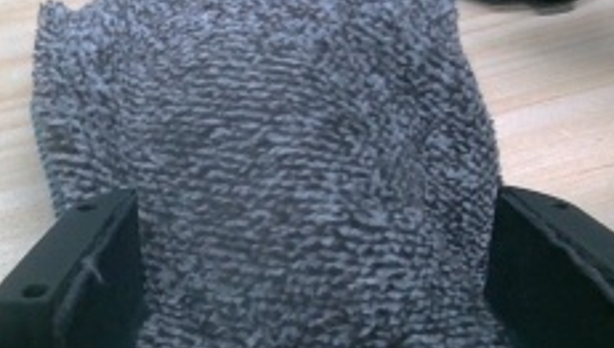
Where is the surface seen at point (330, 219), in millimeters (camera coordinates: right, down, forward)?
(4, 8, 97)

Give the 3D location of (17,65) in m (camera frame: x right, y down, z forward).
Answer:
(-0.080, -0.030, 0.154)

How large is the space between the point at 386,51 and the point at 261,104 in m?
0.03

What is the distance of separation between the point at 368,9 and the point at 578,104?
0.301ft

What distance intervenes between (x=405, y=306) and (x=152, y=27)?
0.251 ft

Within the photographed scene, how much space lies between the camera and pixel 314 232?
0.313 ft

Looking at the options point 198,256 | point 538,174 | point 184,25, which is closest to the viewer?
point 198,256

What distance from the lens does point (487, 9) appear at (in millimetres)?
199

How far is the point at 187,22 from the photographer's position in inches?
4.74

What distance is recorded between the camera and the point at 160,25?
121 mm

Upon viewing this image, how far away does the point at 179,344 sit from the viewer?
89 millimetres

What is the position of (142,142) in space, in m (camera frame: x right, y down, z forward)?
(-0.030, -0.006, 0.104)

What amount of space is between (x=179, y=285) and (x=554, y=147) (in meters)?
0.12

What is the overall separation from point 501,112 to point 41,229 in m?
0.13

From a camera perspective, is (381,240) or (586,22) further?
(586,22)

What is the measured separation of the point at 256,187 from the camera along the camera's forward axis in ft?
0.33

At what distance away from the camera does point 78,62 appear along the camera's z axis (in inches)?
4.47

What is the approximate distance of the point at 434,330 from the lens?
0.09 meters

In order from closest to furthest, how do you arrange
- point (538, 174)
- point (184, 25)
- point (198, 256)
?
point (198, 256) < point (184, 25) < point (538, 174)

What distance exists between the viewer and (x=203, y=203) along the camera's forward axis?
0.10 m

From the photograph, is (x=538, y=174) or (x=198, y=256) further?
(x=538, y=174)

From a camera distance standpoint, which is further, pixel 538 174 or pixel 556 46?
pixel 556 46

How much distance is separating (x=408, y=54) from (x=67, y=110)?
69 mm
